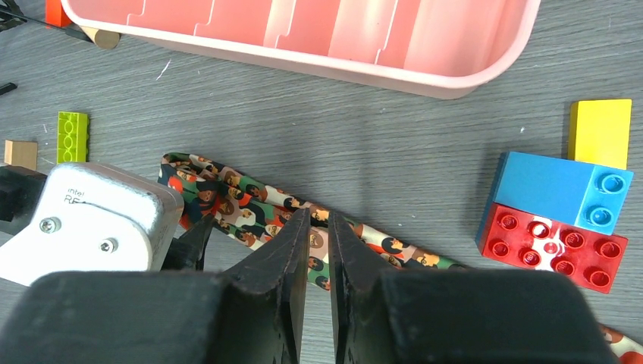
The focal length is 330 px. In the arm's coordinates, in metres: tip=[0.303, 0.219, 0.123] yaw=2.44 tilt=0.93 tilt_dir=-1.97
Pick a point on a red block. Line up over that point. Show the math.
Red block: pixel (528, 240)
Spot straight below the gripper: (372, 204)
Offset right in the picture: about 0.097 m
Offset up in the picture: about -0.015 m
Picture right, in the arm's axes = (cos(yaw), sin(yaw)) = (cos(2.44), sin(2.44)) = (-0.764, 0.645)
Picture up, in the arm's axes = (-sin(yaw), cos(yaw)) = (-0.645, -0.764)
Move = offset right * picture right + offset up * picture up = 0.097 * (-0.764, 0.645) + (-0.015) * (-0.645, -0.764) = (-0.064, 0.074) m
Goal = tip + move = (0.303, 0.219) + (-0.064, 0.074) = (0.239, 0.293) m
Length of the move = sqrt((-0.064)^2 + 0.074^2) = 0.098 m
Lined up already (within 0.02 m)? 0.098 >= 0.02, so no
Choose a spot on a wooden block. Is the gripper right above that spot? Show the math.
Wooden block: pixel (20, 151)
Spot straight below the gripper: (372, 204)
Offset right in the picture: about -0.399 m
Offset up in the picture: about 0.051 m
Picture right, in the arm's axes = (cos(yaw), sin(yaw)) = (cos(2.44), sin(2.44)) = (-0.764, 0.645)
Picture up, in the arm's axes = (-sin(yaw), cos(yaw)) = (-0.645, -0.764)
Move = offset right * picture right + offset up * picture up = -0.399 * (-0.764, 0.645) + 0.051 * (-0.645, -0.764) = (0.272, -0.296) m
Goal = tip + move = (0.303, 0.219) + (0.272, -0.296) = (0.575, -0.077) m
Length of the move = sqrt(0.272^2 + (-0.296)^2) = 0.402 m
Lined up (within 0.02 m)? 0.402 >= 0.02, so no
